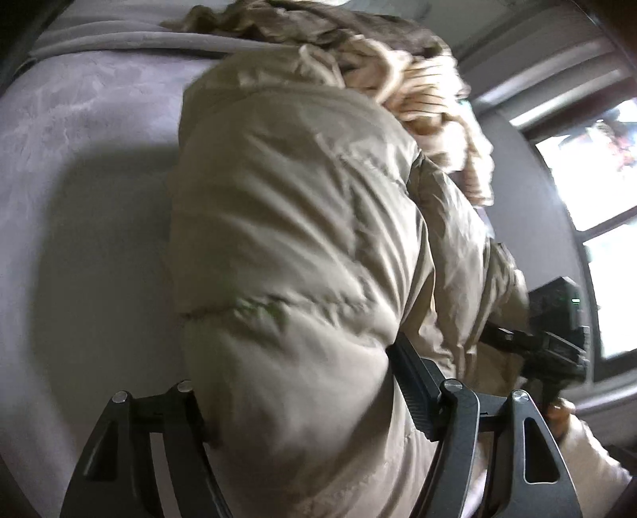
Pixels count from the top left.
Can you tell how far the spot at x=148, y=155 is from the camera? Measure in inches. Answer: 6.5 inches
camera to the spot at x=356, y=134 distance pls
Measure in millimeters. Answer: 80 millimeters
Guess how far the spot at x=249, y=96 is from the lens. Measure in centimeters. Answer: 7.9 centimeters
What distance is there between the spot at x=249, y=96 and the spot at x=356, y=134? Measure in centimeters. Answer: 4.7 centimeters
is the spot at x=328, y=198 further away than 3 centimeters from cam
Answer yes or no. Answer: Yes
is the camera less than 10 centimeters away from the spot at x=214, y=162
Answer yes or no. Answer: Yes
